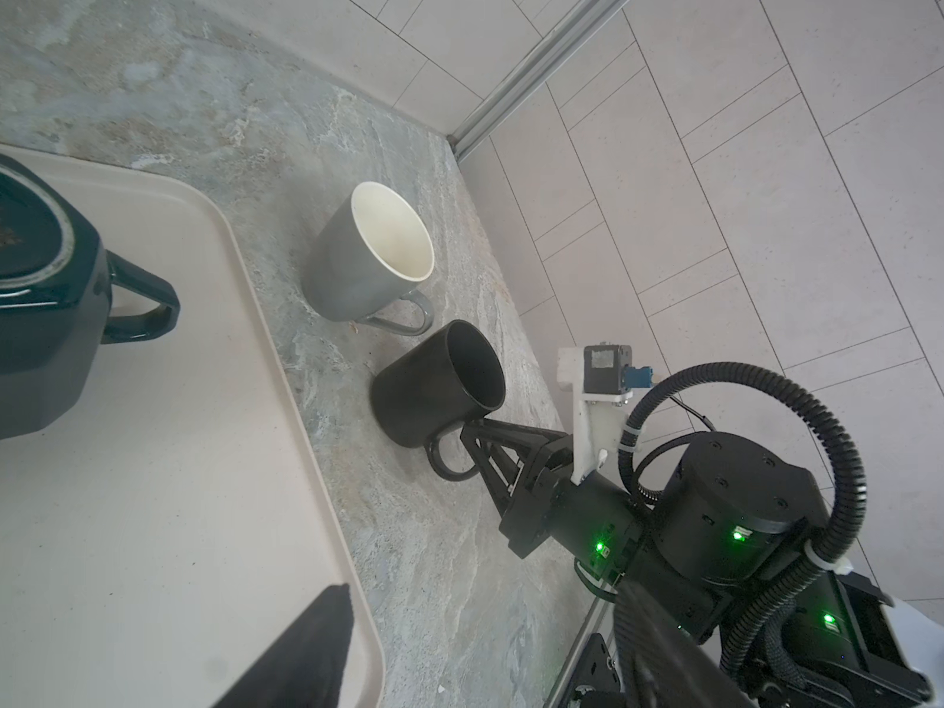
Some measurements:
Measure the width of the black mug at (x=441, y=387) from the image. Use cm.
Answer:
About 7.6 centimeters.
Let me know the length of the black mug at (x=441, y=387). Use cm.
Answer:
I'd guess 12.2 centimeters.
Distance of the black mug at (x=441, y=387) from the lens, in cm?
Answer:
Close to 33.0 centimeters.
